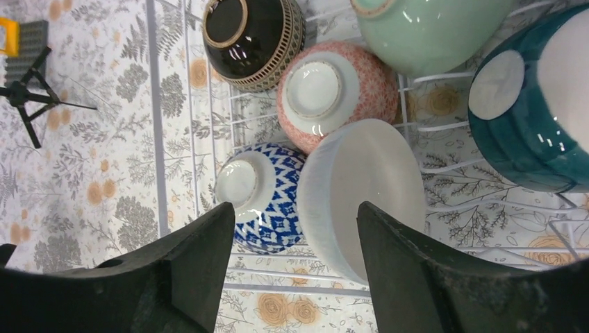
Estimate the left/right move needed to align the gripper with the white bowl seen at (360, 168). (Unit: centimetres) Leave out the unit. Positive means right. 4.3
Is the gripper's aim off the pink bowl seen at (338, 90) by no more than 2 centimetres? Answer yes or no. no
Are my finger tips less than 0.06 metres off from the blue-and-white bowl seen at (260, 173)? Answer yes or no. no
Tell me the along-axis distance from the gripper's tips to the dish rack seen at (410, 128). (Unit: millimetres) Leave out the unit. 135
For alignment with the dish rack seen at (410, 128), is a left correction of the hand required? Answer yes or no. no
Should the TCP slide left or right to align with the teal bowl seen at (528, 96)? right
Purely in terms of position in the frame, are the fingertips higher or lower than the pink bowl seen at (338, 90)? lower
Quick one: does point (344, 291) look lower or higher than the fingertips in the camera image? lower
